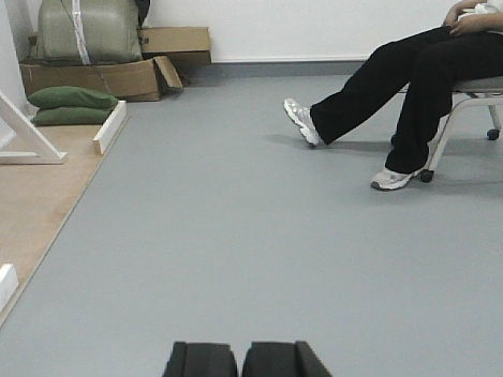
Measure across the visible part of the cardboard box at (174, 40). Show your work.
Real size: about 23.3 cm
Endpoints: (174, 27), (174, 64)
Size in pixels = 64 - 27 = 37 px
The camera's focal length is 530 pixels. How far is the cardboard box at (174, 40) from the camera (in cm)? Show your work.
Distance from the camera = focal length * real size / size in pixels = 530 * 23.3 / 37 = 333.8 cm
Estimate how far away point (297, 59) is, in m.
3.82
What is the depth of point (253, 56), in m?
3.83
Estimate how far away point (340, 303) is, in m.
1.60
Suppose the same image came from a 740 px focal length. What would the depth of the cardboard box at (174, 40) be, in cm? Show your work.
Distance from the camera = focal length * real size / size in pixels = 740 * 23.3 / 37 = 466.0 cm
